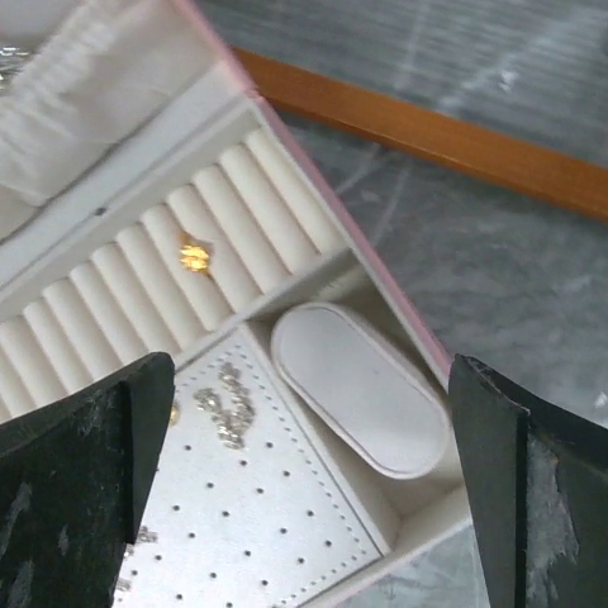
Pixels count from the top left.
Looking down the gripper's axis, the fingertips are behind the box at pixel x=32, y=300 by 6.8 centimeters.
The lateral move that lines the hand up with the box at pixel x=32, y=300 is 12.2 centimeters to the left.
